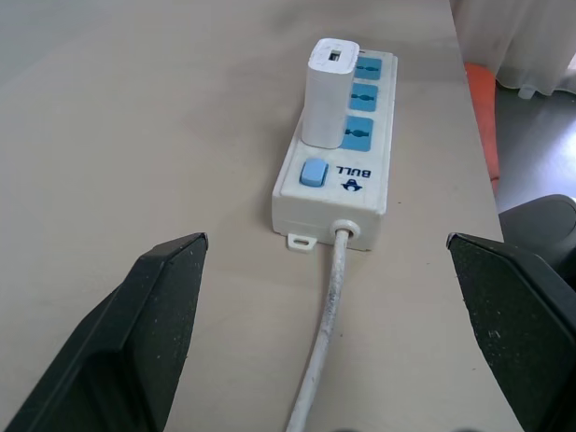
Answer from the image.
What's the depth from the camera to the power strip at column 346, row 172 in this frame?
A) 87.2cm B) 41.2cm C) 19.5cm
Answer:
C)
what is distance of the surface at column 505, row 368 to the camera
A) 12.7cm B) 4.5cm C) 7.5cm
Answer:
C)
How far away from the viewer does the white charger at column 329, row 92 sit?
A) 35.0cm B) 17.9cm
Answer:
B)
